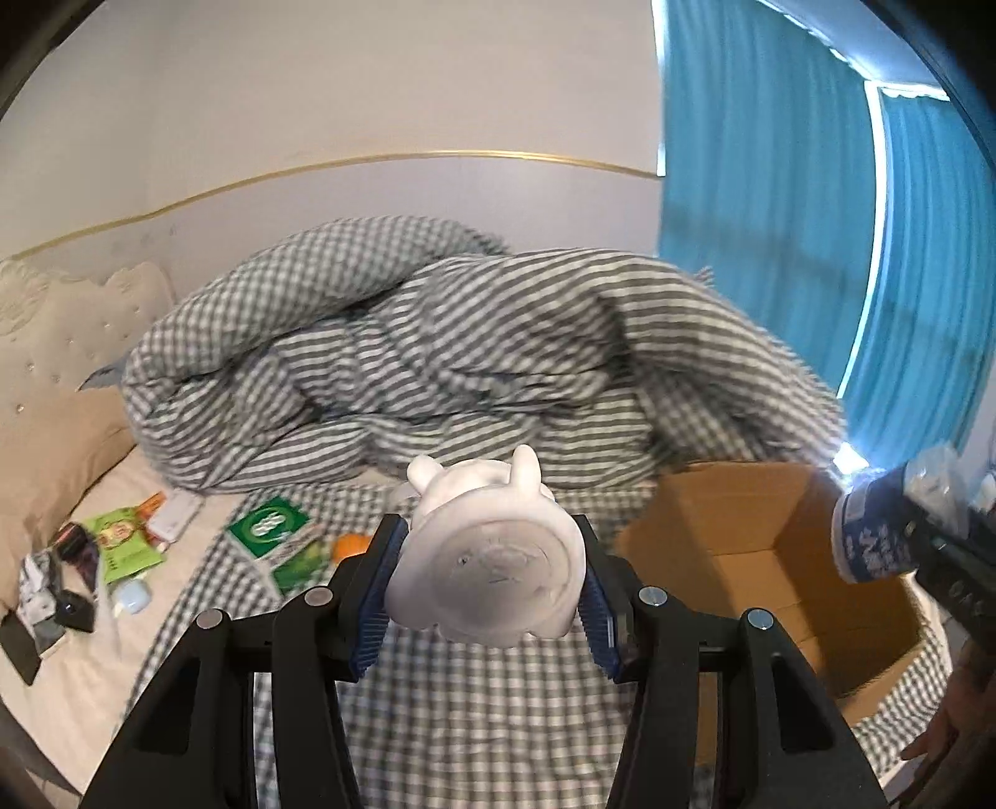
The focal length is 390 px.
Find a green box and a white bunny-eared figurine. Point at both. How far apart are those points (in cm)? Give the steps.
Green box: at (268, 526), depth ≈ 38.8 cm
White bunny-eared figurine: at (489, 576), depth ≈ 9.0 cm
Gap across the image ≈ 26.4 cm
Depth gap = 38.8 − 9.0 = 29.8 cm
Straight-line distance = √(gap across the image² + depth gap²) = √(26.4² + 29.8²) = 39.8 cm
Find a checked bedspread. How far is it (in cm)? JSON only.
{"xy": [486, 704], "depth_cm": 29.1}
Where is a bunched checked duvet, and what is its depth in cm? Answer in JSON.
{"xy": [436, 361], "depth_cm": 49.0}
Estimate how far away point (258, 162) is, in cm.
97.4
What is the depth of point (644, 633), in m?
0.068
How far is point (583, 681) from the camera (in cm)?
30.7
